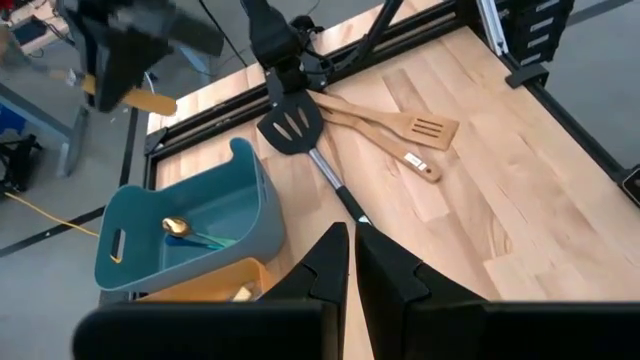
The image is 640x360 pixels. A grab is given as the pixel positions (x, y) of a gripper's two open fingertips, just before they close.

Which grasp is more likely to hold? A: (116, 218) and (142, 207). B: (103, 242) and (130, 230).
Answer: B

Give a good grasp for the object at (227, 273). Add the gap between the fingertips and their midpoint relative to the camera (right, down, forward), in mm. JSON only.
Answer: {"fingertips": [[167, 299], [171, 264]], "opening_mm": 50, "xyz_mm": [-216, 138, 454]}

